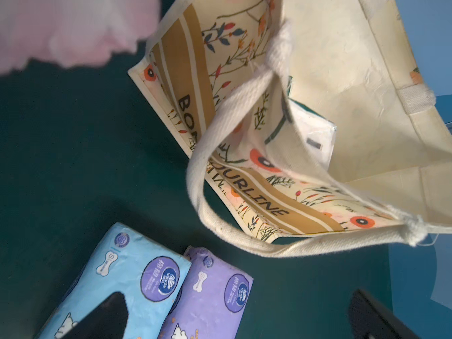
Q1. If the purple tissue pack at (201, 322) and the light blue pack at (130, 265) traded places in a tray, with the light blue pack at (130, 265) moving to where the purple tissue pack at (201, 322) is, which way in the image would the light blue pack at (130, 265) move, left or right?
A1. right

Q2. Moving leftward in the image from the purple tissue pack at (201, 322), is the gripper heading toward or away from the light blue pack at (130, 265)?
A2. toward

